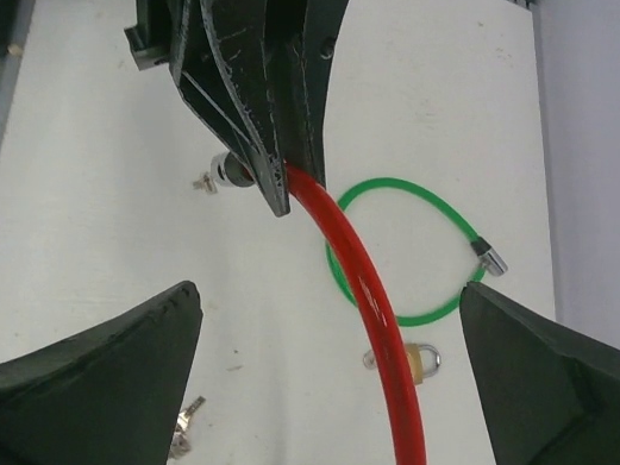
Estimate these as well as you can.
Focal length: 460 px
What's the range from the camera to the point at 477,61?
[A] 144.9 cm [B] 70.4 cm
B
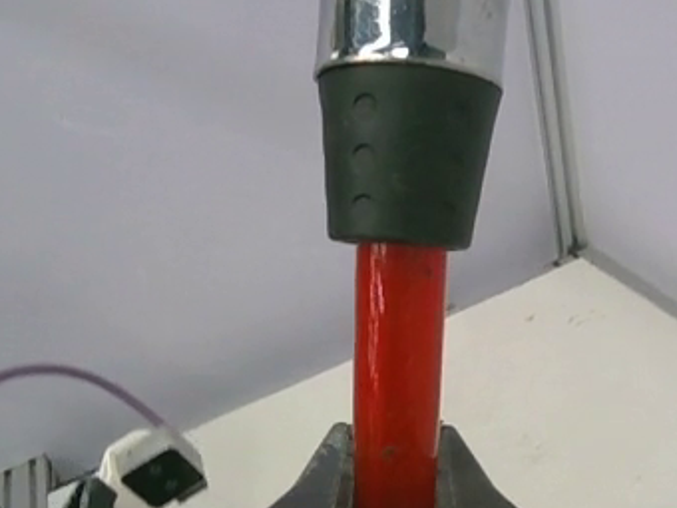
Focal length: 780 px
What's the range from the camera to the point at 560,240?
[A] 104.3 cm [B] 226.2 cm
A
